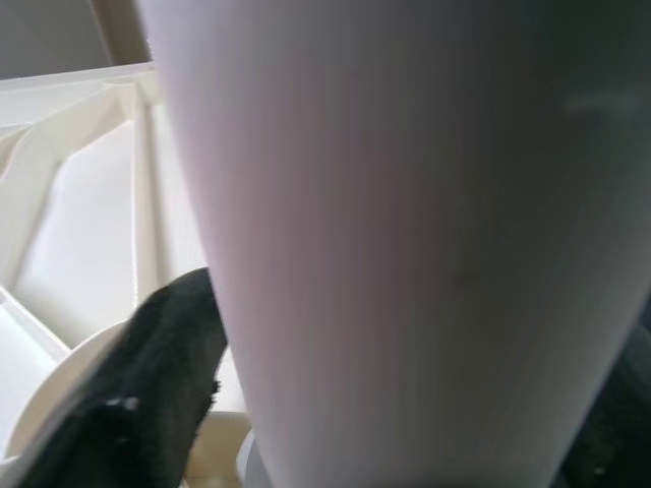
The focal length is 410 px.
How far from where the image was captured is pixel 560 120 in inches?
1.54

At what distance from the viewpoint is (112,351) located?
60 mm

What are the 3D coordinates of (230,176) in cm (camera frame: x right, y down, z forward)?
(-1.2, -0.7, 4.9)

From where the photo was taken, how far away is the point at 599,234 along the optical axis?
0.150ft

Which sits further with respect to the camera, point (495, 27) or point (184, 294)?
point (184, 294)

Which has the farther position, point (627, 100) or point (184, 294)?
point (184, 294)

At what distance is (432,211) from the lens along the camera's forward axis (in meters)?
0.043

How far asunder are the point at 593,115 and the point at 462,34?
0.015 m

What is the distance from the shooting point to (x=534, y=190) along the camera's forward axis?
4.2 centimetres

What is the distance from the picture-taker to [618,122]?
0.132 ft

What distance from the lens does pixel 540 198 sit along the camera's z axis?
0.138 ft

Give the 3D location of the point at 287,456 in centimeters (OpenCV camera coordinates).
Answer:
(-0.6, 3.4, 6.3)

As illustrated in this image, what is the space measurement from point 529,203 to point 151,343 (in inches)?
2.13

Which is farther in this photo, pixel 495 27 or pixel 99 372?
pixel 99 372

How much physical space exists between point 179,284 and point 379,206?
0.045 meters

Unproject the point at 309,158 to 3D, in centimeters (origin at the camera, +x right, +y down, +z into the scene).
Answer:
(-0.2, -0.9, 4.4)

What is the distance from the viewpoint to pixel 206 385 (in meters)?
0.067

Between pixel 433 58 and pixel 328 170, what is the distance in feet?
0.048

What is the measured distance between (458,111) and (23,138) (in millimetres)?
363

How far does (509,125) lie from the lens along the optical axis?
39 millimetres
